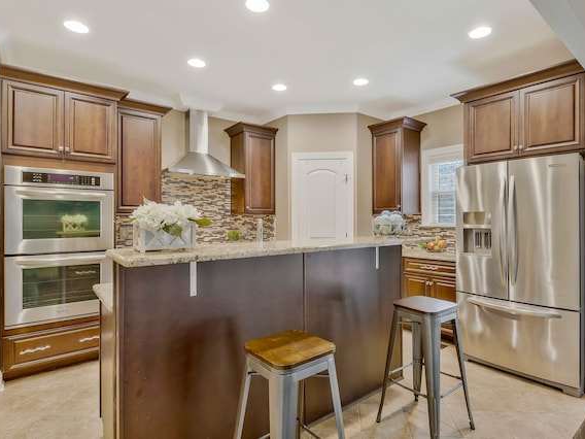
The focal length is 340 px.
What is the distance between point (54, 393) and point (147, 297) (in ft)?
6.31

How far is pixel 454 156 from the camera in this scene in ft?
13.8

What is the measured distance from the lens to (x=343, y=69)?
3.47 metres

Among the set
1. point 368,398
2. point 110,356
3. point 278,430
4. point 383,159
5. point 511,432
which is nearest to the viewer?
point 278,430

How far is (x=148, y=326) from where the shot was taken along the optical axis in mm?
1625

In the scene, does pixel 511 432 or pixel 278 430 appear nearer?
pixel 278 430

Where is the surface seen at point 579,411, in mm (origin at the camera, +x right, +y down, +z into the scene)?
(1993, 1334, 2326)

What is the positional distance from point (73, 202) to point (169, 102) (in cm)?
186

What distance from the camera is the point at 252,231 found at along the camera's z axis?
517 cm

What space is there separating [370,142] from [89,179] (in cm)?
338

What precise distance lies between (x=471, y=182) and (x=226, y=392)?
265cm

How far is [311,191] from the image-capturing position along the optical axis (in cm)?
471

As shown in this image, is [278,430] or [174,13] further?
[174,13]

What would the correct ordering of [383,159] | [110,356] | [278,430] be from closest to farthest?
[278,430] → [110,356] → [383,159]

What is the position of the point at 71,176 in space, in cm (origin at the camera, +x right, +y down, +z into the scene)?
(-201, -39, 320)

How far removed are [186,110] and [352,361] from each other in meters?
3.70

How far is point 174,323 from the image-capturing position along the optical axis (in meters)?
1.70

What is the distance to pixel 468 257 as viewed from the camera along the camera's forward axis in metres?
3.09

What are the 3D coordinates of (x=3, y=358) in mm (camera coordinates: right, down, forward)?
(-2365, 1136, 2893)

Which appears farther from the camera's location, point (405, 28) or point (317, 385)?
point (405, 28)

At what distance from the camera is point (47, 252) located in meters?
3.08

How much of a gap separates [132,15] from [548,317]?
391 cm

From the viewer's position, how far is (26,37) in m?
2.92
